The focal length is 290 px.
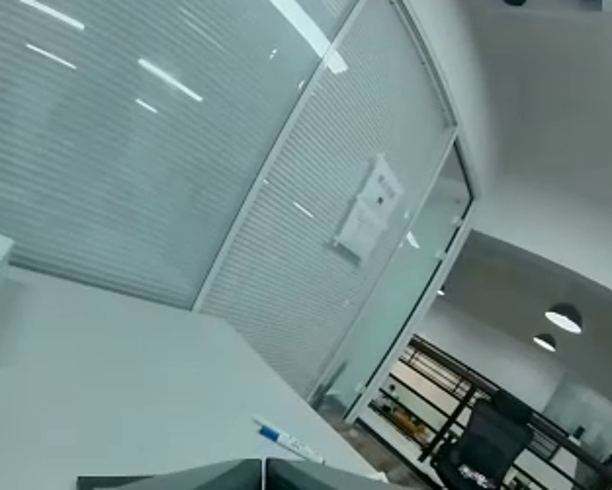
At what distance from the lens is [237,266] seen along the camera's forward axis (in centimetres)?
113.4

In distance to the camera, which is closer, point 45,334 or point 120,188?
point 45,334

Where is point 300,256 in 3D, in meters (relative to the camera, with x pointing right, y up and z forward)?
(-0.026, -0.052, 1.362)

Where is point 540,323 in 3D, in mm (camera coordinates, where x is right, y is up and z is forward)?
(3883, -1063, 4176)

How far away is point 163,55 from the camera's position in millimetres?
748

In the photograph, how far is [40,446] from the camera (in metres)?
0.21

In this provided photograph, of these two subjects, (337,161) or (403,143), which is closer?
(337,161)

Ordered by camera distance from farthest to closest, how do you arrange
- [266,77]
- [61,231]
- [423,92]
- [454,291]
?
[454,291]
[423,92]
[266,77]
[61,231]

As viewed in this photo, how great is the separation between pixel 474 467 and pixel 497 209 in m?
2.31

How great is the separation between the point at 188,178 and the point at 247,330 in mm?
713

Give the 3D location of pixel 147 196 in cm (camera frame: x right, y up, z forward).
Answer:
(-46.7, 16.4, 82.9)

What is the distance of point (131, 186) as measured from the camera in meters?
0.79

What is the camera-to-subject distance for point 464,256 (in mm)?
5245

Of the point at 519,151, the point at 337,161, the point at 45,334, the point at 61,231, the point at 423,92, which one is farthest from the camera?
the point at 519,151

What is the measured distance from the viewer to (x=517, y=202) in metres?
2.65

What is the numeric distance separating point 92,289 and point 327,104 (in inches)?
43.17

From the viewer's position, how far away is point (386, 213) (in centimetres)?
172.8

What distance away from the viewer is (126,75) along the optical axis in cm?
69.6

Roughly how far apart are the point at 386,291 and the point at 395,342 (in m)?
0.84

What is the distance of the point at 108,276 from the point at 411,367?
11.138 ft

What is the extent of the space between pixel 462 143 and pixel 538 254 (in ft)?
4.13

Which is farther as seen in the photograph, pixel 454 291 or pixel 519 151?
pixel 454 291

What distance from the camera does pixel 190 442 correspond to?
36.9cm
